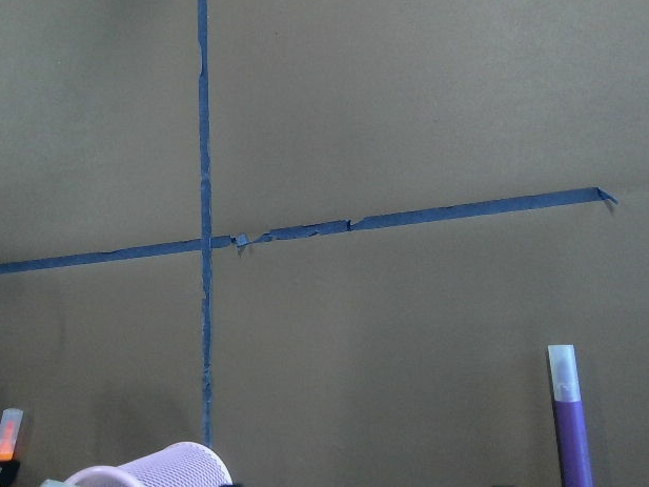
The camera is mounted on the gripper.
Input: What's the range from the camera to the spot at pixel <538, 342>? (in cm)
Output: roughly 33.4 centimetres
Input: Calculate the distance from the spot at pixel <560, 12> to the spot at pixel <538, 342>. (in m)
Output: roughly 0.250 metres
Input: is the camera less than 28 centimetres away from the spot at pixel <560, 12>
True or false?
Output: false
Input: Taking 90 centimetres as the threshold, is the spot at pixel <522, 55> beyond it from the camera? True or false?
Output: false
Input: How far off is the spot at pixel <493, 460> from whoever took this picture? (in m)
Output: roughly 0.329 metres
